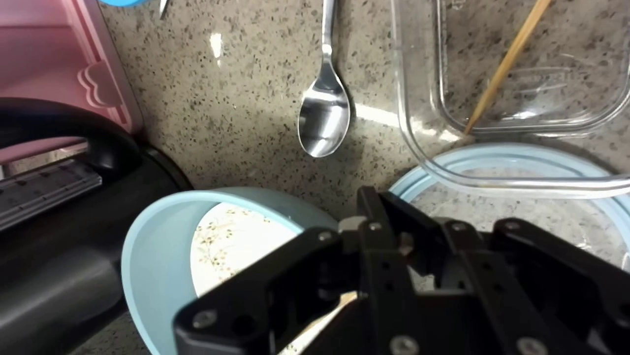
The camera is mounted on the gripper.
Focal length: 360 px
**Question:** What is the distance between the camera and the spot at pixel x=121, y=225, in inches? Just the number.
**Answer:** 12

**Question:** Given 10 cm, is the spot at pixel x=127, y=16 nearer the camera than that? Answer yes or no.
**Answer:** No

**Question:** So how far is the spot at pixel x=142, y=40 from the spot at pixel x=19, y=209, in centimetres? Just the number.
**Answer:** 17

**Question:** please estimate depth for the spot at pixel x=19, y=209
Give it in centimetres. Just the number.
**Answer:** 24

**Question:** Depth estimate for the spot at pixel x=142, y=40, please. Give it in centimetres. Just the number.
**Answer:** 32

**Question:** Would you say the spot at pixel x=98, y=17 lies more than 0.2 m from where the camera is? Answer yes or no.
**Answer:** Yes

